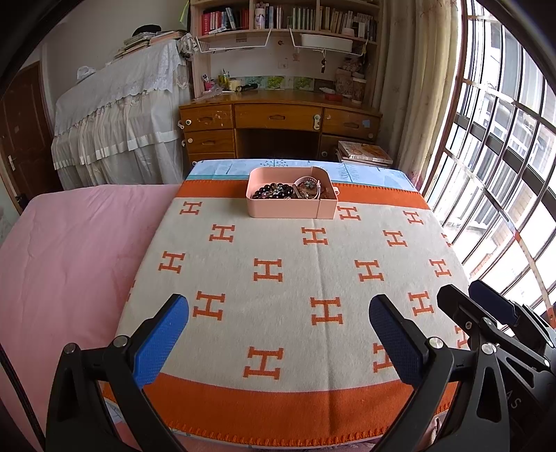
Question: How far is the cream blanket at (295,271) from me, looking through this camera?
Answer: The cream blanket at (295,271) lies at roughly 34.2 cm from the camera.

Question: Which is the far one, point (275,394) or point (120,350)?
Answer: Between point (275,394) and point (120,350), the object deeper in the scene is point (275,394).

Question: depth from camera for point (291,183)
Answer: From the look of it, point (291,183) is 51.1 cm from the camera.

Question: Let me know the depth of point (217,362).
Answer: The z-distance from the camera to point (217,362) is 23.9 cm.

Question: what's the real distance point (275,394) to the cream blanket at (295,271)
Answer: The segment joining point (275,394) and the cream blanket at (295,271) has a length of 19.2 cm.

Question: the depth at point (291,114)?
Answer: The range from the camera to point (291,114) is 103.4 cm.

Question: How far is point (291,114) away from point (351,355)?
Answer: Going straight from point (291,114) to point (351,355) covers 114.1 cm.

